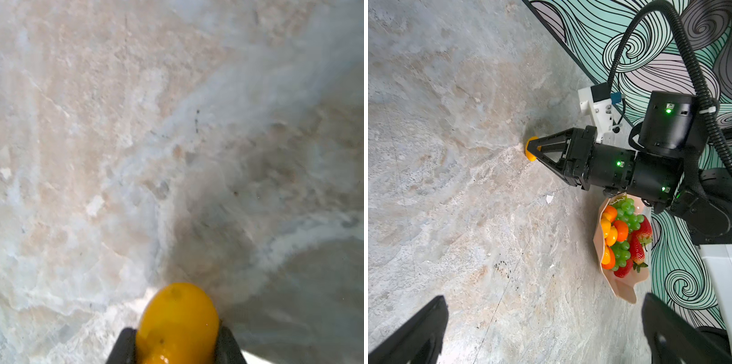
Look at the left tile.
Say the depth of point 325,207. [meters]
about 0.081m
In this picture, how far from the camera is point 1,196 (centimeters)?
about 14.2cm
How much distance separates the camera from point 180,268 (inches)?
about 4.1in
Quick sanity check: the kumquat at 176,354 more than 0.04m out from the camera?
yes
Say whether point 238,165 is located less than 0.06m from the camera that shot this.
no
